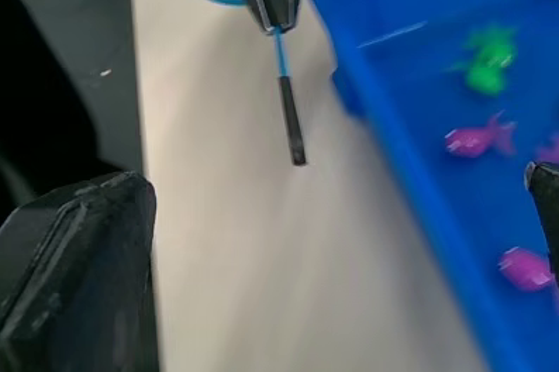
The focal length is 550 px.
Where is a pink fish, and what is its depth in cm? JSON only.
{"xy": [466, 143], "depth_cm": 29.2}
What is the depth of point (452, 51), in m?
0.34
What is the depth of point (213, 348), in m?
0.28
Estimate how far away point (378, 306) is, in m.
0.27
